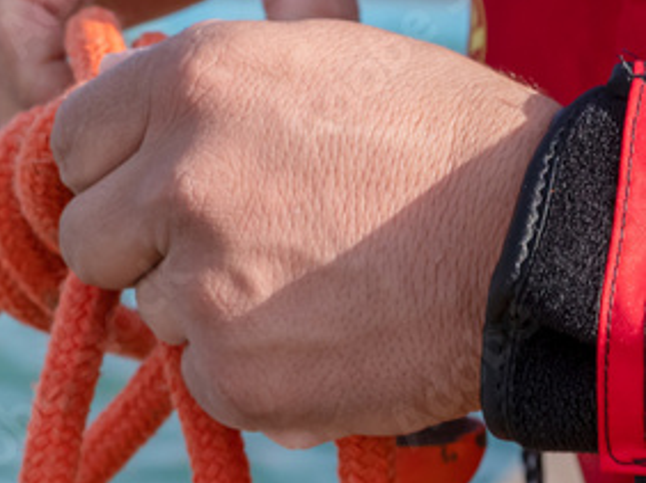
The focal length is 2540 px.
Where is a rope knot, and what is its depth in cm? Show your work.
Position in the image: (37, 202)
Edges: (28, 321), (79, 14)
Apparent size = √((79 − 28)² + (321 − 14)²) = 311 px
True size ≈ 7.0 cm
Depth = focal length × true size / apparent size = 2540 × 7.0 / 311 = 57.2 cm
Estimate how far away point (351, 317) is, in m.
0.498
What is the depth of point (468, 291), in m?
0.496
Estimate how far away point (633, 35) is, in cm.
54.9
